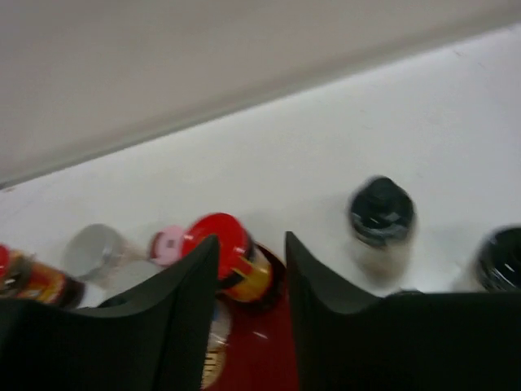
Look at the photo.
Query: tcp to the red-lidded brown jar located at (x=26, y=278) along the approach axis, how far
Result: 10.3 centimetres.
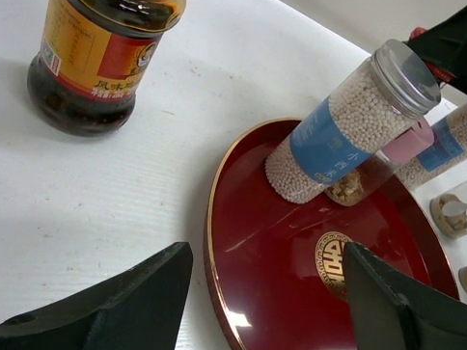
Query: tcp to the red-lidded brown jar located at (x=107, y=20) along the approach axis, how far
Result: 10.8 centimetres.
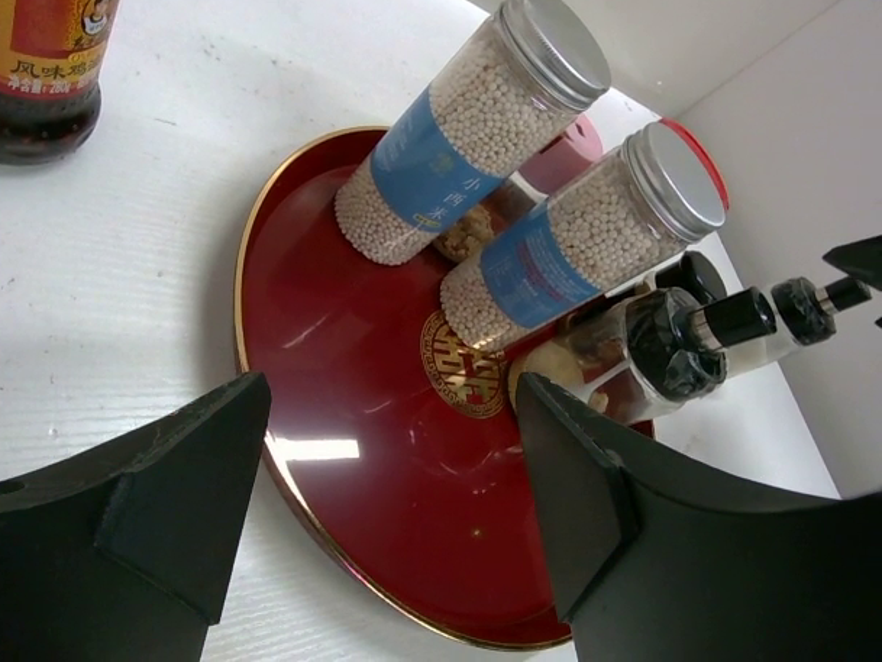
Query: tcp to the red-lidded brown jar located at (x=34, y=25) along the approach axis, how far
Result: 10.3 centimetres.
